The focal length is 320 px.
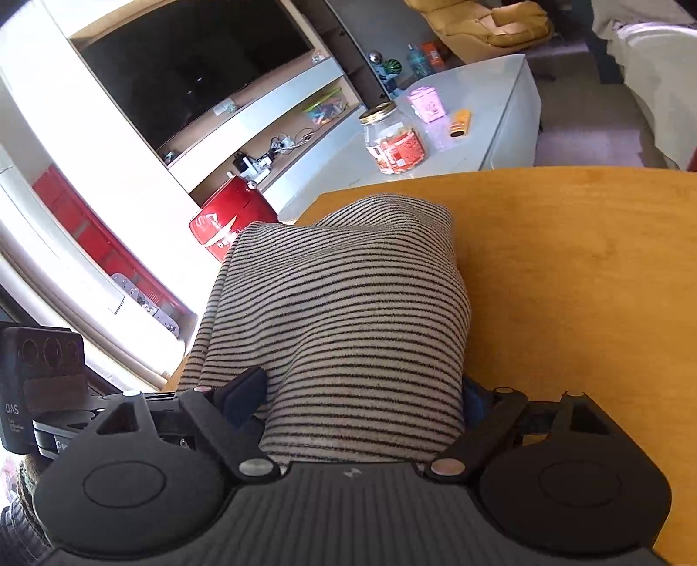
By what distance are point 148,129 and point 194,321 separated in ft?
3.916

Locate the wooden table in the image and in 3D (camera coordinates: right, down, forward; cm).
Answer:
[566, 283], at (12.3, -0.7, 15.7)

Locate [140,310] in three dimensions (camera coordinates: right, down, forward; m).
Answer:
(-1.078, 0.072, 1.406)

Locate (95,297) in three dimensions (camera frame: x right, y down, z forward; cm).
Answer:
(-120.3, 0.5, 117.7)

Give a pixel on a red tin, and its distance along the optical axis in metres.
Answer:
(231, 218), 0.874 metres

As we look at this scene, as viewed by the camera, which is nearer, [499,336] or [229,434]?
[229,434]

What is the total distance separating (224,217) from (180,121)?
1292mm

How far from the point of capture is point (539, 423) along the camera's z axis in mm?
74

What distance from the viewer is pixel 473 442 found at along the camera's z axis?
6.4 centimetres

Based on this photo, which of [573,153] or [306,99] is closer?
[573,153]

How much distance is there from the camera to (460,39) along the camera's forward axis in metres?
1.463

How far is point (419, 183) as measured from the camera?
324 mm

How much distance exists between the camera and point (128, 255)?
1.605m

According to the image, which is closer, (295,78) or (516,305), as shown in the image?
(516,305)

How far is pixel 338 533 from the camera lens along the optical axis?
0.041 m

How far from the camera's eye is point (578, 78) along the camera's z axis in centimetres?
136.8

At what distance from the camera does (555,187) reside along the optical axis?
208mm

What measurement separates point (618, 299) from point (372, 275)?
0.135m

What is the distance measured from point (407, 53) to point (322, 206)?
12.280 ft
